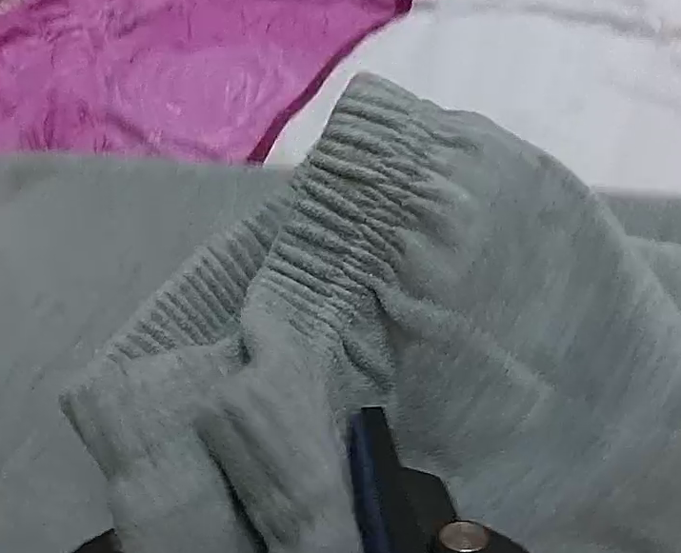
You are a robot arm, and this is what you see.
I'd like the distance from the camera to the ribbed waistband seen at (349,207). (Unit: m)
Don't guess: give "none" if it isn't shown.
I'd say 0.118 m.
